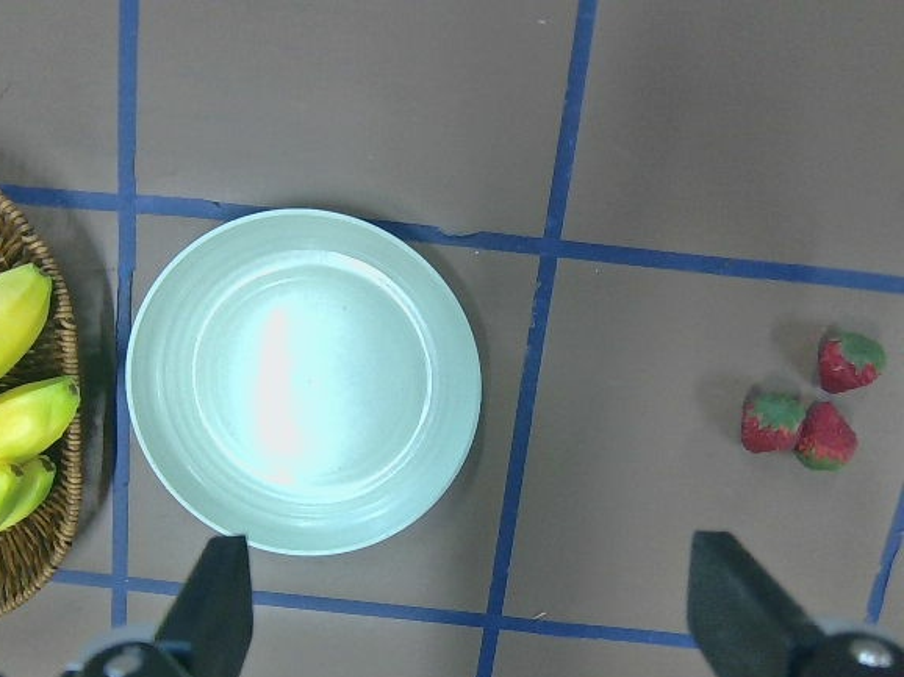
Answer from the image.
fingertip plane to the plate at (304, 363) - 264 mm
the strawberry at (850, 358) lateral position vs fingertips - 220 mm right
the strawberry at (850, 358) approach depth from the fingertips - 249 mm
